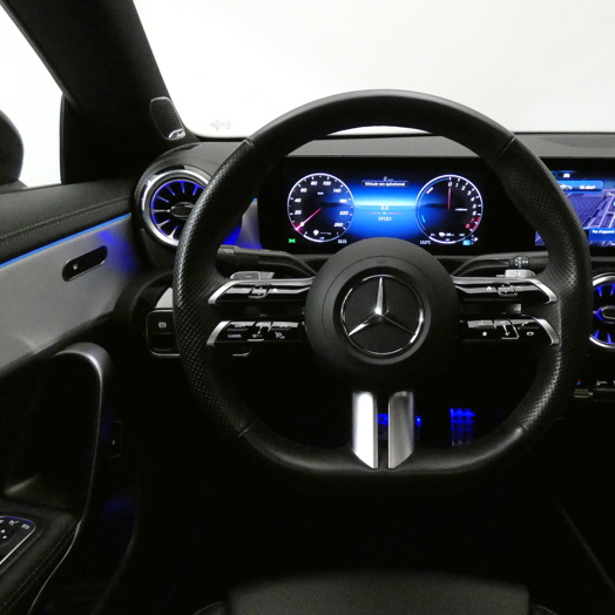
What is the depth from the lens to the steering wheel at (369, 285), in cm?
49.9
